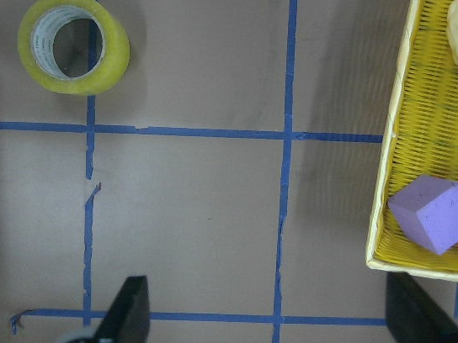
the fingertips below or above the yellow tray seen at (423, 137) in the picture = below
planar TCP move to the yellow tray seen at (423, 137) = right 21.8cm / up 3.0cm
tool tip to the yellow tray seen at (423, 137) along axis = 33.0cm
